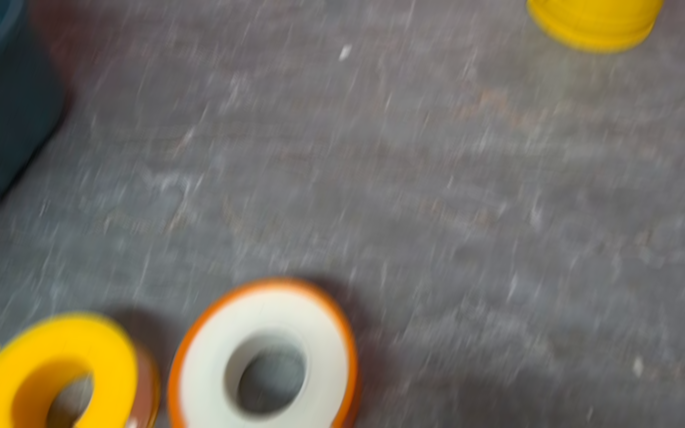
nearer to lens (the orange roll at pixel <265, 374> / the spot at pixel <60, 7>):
The orange roll at pixel <265, 374>.
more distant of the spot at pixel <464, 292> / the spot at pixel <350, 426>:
The spot at pixel <464, 292>.
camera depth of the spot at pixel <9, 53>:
24 centimeters.
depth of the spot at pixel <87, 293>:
24 centimeters.
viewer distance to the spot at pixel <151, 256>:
25 centimeters.
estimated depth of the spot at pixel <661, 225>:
24 centimeters.
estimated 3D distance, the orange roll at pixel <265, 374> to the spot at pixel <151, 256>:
8 centimeters.
